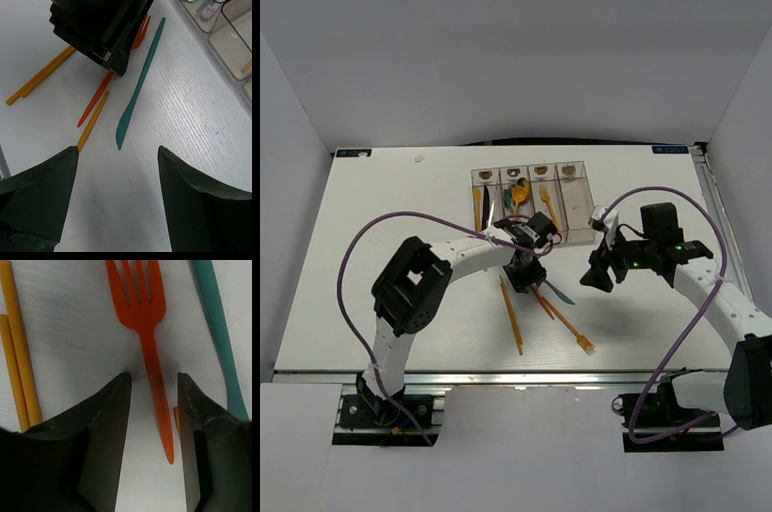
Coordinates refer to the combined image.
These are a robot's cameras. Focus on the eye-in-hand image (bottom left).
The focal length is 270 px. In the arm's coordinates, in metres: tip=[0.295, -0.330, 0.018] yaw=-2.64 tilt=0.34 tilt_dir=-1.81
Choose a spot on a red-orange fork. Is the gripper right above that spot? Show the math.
Red-orange fork: pixel (142, 314)
Going straight down, the gripper lands at: (153, 378)
Gap right in the picture ≈ -0.004 m
Gap up in the picture ≈ 0.041 m
Picture right, in the arm's axes = (cos(yaw), sin(yaw)) = (cos(-2.64), sin(-2.64)) = (-0.877, -0.481)
Picture up, in the arm's axes = (-sin(yaw), cos(yaw)) = (0.481, -0.877)
Move = gap right × picture right + gap up × picture up = -0.004 × (-0.877, -0.481) + 0.041 × (0.481, -0.877) = (0.023, -0.034) m
New position = tip + move = (0.295, -0.330) + (0.023, -0.034) = (0.318, -0.364) m
Length of the move = √(0.023² + (-0.034)²) = 0.041 m
Lined up (within 0.02 m)? 0.041 ≥ 0.02, so no
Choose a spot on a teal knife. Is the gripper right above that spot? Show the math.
Teal knife: pixel (209, 297)
Going straight down, the gripper lands at: (153, 378)
Gap right in the picture ≈ 0.027 m
Gap up in the picture ≈ 0.047 m
Picture right, in the arm's axes = (cos(yaw), sin(yaw)) = (cos(-2.64), sin(-2.64)) = (-0.877, -0.481)
Picture up, in the arm's axes = (-sin(yaw), cos(yaw)) = (0.481, -0.877)
Move = gap right × picture right + gap up × picture up = 0.027 × (-0.877, -0.481) + 0.047 × (0.481, -0.877) = (-0.001, -0.054) m
New position = tip + move = (0.295, -0.330) + (-0.001, -0.054) = (0.294, -0.384) m
Length of the move = √((-0.001)² + (-0.054)²) = 0.054 m
Lined up (within 0.02 m)? 0.054 ≥ 0.02, so no
